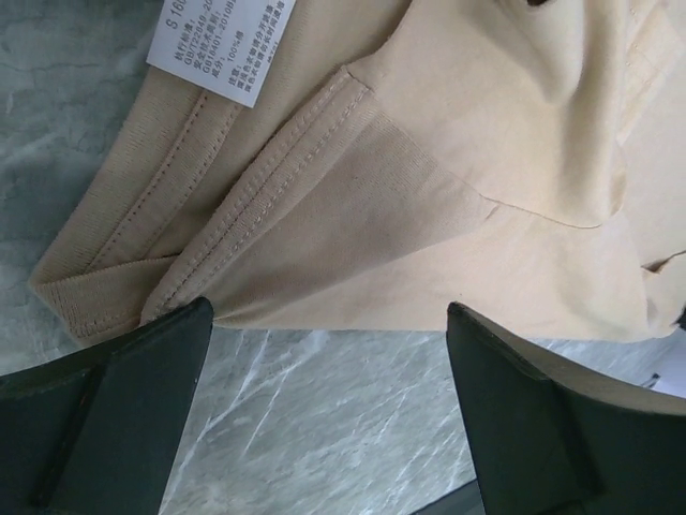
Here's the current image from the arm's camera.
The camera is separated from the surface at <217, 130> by 4.8 in.
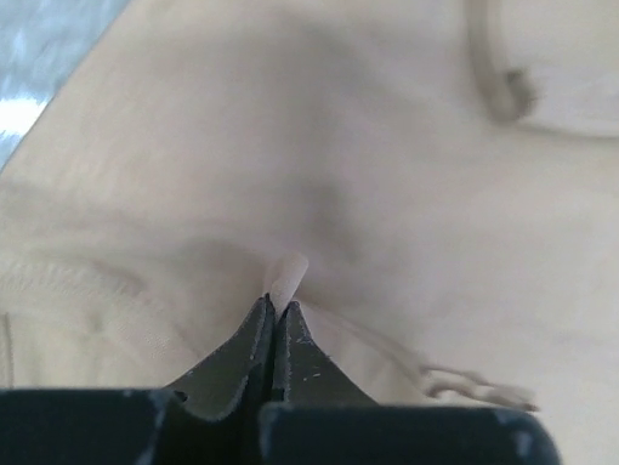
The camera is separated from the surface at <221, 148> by 6.1 in.
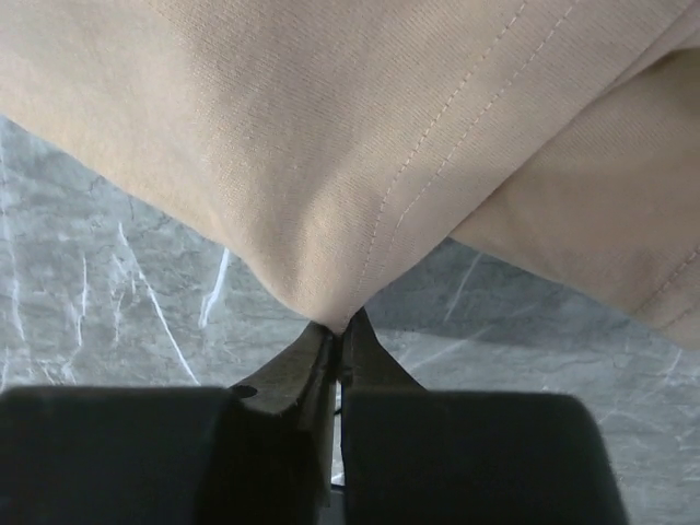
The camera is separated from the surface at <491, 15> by 3.1 in.
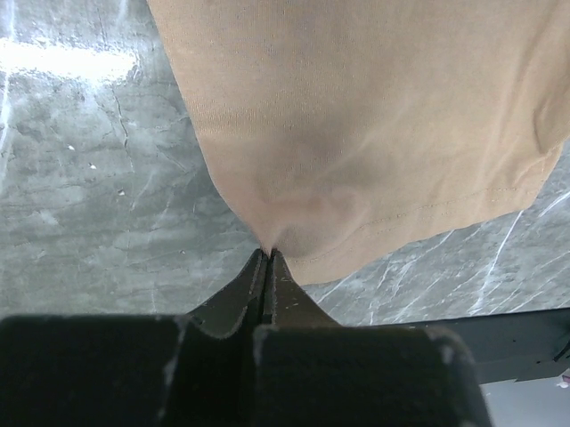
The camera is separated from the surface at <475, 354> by 12.8 in.
